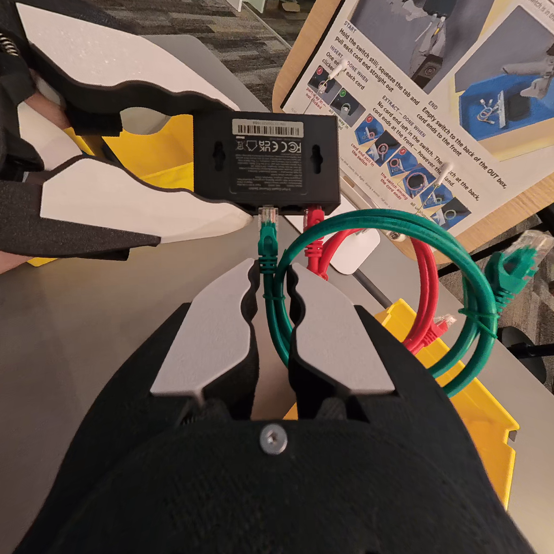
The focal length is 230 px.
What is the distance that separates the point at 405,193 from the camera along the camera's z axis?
29.4 cm

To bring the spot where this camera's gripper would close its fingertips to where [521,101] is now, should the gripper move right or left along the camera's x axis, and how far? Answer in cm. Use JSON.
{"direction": "right", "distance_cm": 23.6}

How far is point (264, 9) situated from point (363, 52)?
370.6 cm

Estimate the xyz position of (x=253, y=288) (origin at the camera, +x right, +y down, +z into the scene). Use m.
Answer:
(-0.011, 0.005, 0.106)

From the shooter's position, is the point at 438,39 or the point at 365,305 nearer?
the point at 438,39

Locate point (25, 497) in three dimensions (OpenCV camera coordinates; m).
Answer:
(-0.220, 0.193, 0.203)

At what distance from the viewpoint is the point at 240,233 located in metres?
0.393

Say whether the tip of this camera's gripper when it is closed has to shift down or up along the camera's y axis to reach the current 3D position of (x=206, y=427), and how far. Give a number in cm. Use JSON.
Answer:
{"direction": "down", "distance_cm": 4.1}

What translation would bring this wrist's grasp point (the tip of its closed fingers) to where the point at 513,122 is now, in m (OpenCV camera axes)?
(0.236, -0.146, 0.085)

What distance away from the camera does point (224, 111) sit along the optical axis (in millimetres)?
130

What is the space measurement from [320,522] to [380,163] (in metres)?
0.340

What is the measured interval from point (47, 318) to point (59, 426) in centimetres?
11.3

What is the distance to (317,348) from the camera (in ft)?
0.249

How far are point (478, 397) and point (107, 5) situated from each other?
298.5 centimetres

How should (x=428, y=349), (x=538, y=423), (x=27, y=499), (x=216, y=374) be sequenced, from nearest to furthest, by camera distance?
1. (x=216, y=374)
2. (x=27, y=499)
3. (x=428, y=349)
4. (x=538, y=423)

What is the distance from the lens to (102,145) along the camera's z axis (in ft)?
1.075

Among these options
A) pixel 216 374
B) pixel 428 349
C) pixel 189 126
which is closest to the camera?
pixel 216 374

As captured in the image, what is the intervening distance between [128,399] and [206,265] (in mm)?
299

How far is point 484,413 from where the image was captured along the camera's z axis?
312 mm

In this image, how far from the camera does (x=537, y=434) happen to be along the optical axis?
0.439 m

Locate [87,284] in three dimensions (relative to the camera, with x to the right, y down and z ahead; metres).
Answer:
(-0.232, 0.010, 0.285)

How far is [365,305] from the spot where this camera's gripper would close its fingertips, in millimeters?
325

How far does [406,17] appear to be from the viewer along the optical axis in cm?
23.9

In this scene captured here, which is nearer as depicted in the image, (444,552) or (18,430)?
(444,552)

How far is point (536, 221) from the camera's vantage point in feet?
8.868

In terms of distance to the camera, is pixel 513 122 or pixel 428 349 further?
pixel 428 349
